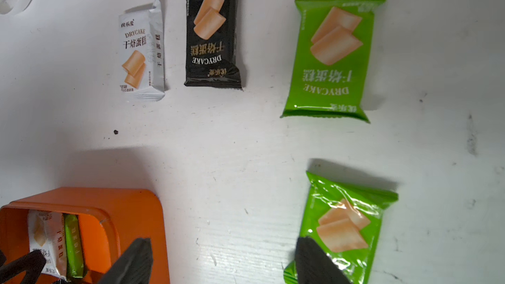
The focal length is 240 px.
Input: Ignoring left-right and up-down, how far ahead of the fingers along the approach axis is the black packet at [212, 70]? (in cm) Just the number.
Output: 11.9
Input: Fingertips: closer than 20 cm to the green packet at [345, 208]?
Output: Yes.
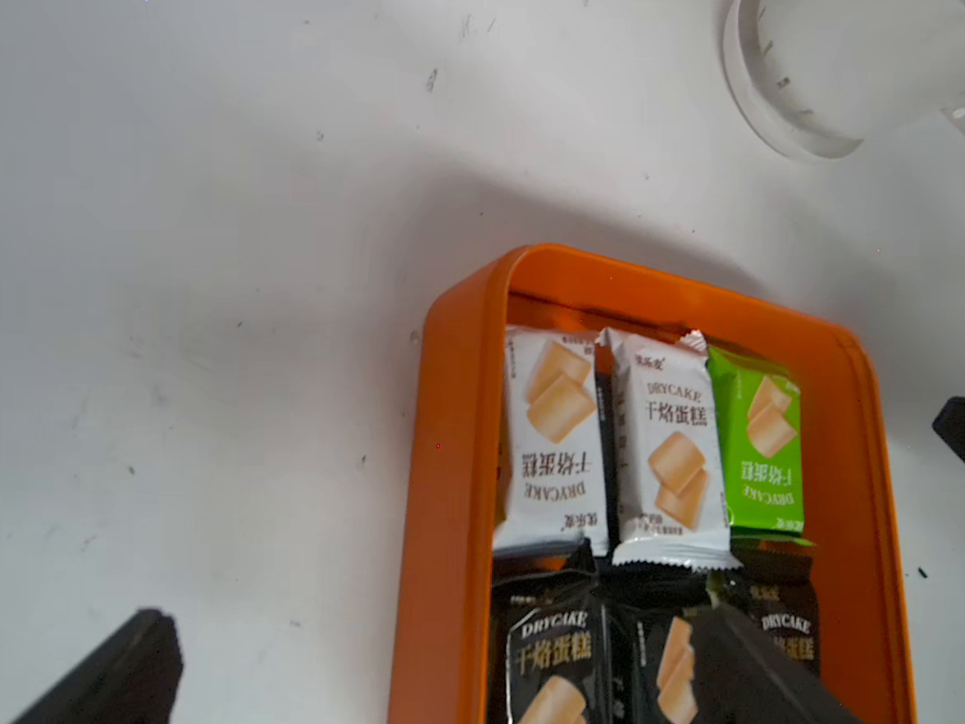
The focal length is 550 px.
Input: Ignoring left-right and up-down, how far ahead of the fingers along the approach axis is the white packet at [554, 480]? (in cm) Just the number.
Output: 7.9
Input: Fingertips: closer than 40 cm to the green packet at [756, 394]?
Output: Yes.
